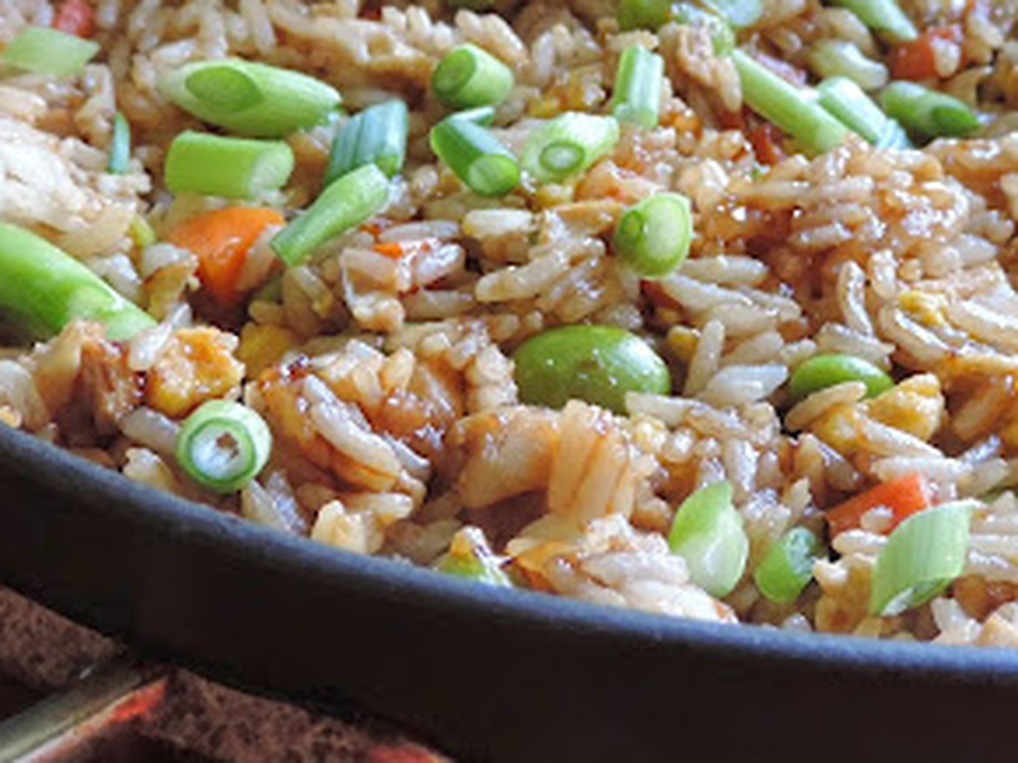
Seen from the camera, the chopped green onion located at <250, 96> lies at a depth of 33 centimetres.
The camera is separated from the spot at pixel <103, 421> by 28 centimetres.
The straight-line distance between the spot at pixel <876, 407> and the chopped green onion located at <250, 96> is 8 centimetres.
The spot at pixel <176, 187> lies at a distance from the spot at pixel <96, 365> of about 4 centimetres.
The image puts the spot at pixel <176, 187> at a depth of 32 centimetres.
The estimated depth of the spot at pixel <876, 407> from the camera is 29 centimetres.
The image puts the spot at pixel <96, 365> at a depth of 28 centimetres.
